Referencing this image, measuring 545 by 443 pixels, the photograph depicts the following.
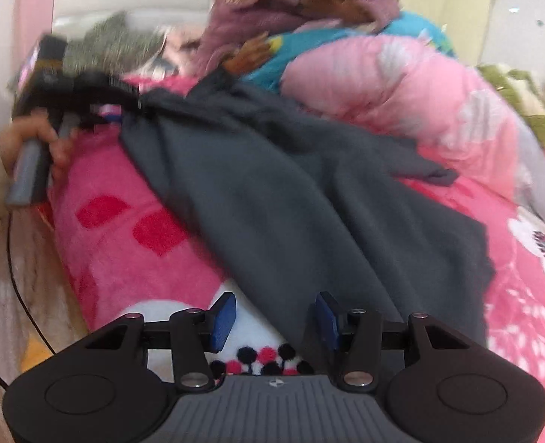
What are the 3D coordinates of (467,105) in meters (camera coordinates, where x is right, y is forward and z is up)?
(0.345, 0.384, 0.210)

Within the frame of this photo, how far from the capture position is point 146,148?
0.248 metres

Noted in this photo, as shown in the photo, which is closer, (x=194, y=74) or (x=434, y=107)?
(x=434, y=107)

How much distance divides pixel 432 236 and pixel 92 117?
38.0cm

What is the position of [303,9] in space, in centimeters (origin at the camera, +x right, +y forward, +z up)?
(7.5, 55.4, 52.6)

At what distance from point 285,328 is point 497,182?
1.634 feet

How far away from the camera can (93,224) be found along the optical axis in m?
0.183

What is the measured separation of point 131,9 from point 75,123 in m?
0.773

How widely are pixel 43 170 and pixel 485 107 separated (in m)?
0.632

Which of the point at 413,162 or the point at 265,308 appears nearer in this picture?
the point at 265,308

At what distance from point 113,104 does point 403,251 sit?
1.082ft

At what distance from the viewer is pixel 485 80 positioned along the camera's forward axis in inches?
16.23

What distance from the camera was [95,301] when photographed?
146 mm

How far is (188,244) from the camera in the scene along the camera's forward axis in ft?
0.604

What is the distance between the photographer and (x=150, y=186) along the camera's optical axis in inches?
8.71

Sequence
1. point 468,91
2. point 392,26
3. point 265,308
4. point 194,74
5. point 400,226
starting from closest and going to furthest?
point 265,308 → point 400,226 → point 468,91 → point 392,26 → point 194,74

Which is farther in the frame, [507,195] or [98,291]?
[507,195]

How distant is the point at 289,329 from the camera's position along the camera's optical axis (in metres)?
0.131

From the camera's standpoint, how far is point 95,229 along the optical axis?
0.588 feet

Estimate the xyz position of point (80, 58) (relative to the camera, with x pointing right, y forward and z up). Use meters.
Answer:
(-0.490, 0.509, 0.421)

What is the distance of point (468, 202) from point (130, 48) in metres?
0.850

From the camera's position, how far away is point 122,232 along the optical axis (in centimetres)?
18.0

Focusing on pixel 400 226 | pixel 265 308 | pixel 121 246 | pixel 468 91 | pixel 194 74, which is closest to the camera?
pixel 265 308
